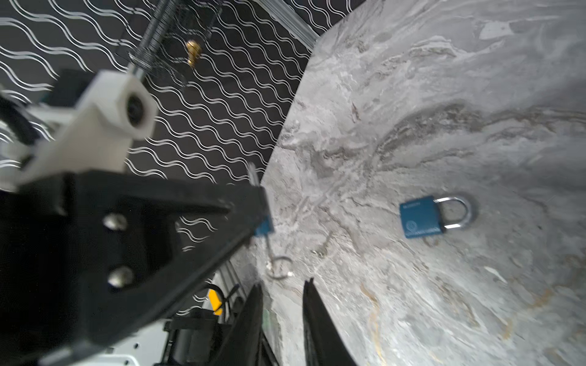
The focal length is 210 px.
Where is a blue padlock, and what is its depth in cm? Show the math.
Location: (422, 221)
Edge pixels: (433, 197), (440, 233)
Span in pixels = sqrt((440 - 433)^2 + (233 - 197)^2) = 37 px
Physical span: about 3.4 cm
Depth = focal length * physical span / span in pixels = 210 * 3.4 / 37 = 19.3 cm
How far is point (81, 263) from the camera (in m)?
0.075
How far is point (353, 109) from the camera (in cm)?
38.6
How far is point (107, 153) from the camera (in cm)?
12.6
